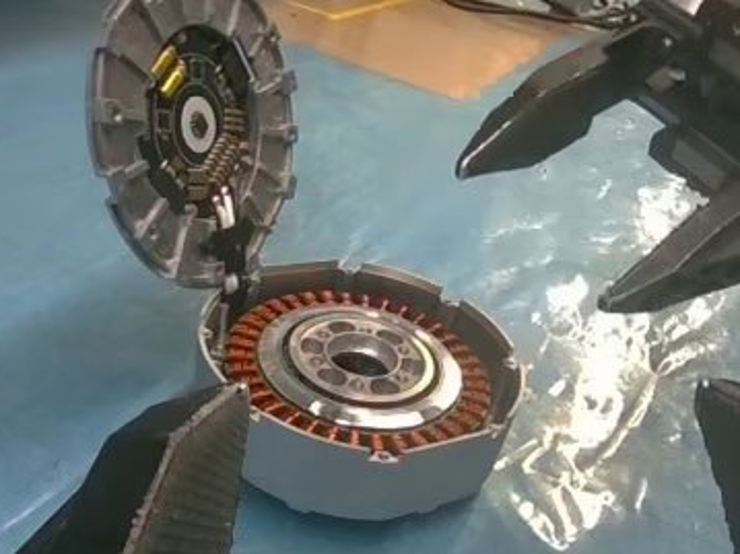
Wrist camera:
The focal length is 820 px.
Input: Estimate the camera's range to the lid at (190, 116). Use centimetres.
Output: About 24.7 centimetres from the camera.
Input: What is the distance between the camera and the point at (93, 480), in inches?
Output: The camera is 3.0 inches from the point at (93, 480).
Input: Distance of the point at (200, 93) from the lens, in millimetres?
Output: Estimated at 251 millimetres.
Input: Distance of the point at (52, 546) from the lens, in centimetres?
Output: Depth: 6.8 centimetres.
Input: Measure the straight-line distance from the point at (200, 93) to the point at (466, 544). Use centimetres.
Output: Just about 15.4 centimetres.
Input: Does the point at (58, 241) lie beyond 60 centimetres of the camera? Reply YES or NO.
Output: NO
